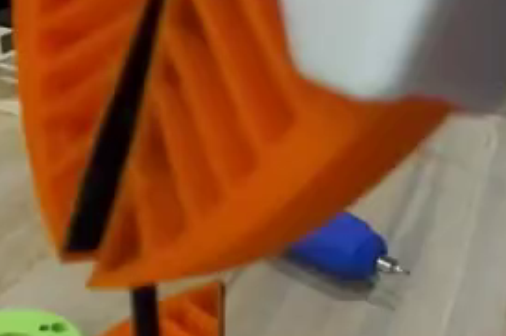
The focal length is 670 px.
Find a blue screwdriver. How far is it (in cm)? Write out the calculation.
Position in the image: (338, 250)
Edges: (341, 278), (364, 222)
Size in the image = sqrt((364 - 341)^2 + (278 - 222)^2) = 61 px
Actual size: about 4.2 cm
Depth = focal length * actual size / size in the image = 670 * 4.2 / 61 = 46.1 cm
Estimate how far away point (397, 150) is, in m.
0.100
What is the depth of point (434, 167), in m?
0.653
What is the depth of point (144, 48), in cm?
12.1
